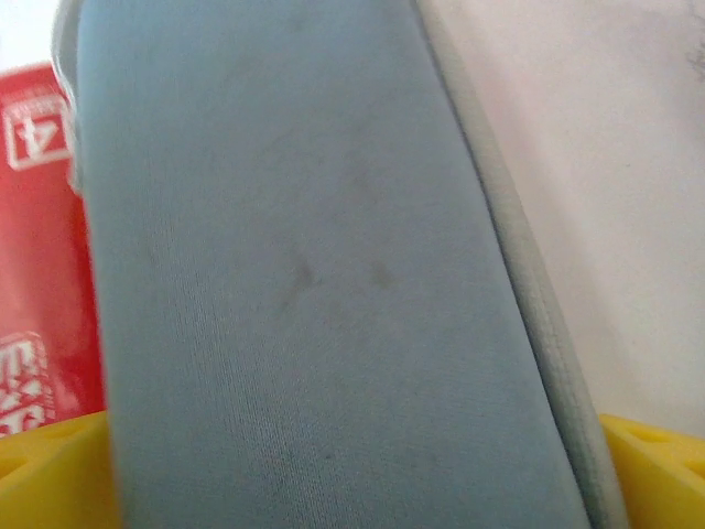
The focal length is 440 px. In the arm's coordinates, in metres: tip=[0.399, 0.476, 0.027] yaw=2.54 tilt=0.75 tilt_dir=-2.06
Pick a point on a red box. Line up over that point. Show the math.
Red box: pixel (33, 276)
Going straight down, the gripper lands at: (355, 435)
Error right in the picture: about -0.084 m
Error up in the picture: about 0.038 m
Picture right, in the arm's axes = (cos(yaw), sin(yaw)) = (cos(2.54), sin(2.54)) = (-0.824, 0.566)
Picture up, in the arm's axes = (-sin(yaw), cos(yaw)) = (-0.566, -0.824)
Move = error right * picture right + error up * picture up = -0.084 * (-0.824, 0.566) + 0.038 * (-0.566, -0.824) = (0.048, -0.079) m
Target = tip + move = (0.399, 0.476) + (0.048, -0.079) = (0.447, 0.397) m
Distance to move = sqrt(0.048^2 + (-0.079)^2) = 0.092 m
Lined up already (within 0.02 m)? 0.092 >= 0.02, so no
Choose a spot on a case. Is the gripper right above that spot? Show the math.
Case: pixel (308, 276)
Going straight down, the gripper lands at: (355, 435)
Error right in the picture: about -0.007 m
Error up in the picture: about 0.030 m
Picture right, in the arm's axes = (cos(yaw), sin(yaw)) = (cos(2.54), sin(2.54)) = (-0.824, 0.566)
Picture up, in the arm's axes = (-sin(yaw), cos(yaw)) = (-0.566, -0.824)
Move = error right * picture right + error up * picture up = -0.007 * (-0.824, 0.566) + 0.030 * (-0.566, -0.824) = (-0.011, -0.029) m
Target = tip + move = (0.399, 0.476) + (-0.011, -0.029) = (0.388, 0.447) m
Distance to move = sqrt((-0.011)^2 + (-0.029)^2) = 0.031 m
Lined up (within 0.02 m)? 0.031 >= 0.02, so no
